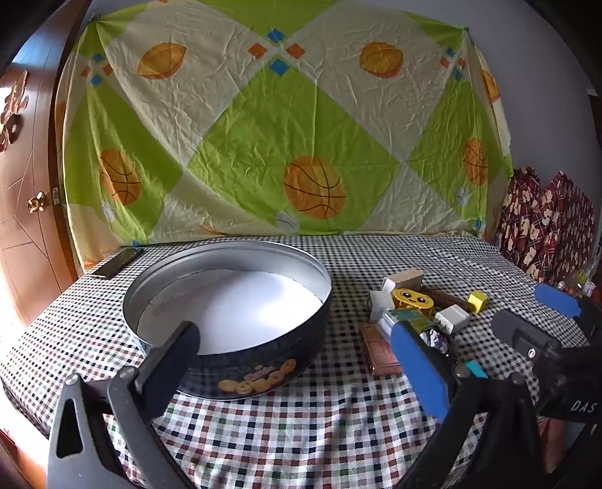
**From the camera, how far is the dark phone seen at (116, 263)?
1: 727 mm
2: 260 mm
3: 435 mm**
3

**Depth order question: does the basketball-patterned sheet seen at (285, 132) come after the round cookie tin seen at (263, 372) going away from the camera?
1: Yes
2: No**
1

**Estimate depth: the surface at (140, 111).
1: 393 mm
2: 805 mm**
1

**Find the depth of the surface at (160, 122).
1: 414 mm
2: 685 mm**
1

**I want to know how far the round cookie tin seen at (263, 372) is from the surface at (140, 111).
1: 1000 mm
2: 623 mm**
2

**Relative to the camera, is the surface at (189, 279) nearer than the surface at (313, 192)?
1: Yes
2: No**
1

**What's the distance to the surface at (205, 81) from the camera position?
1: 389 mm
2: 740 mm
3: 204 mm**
1

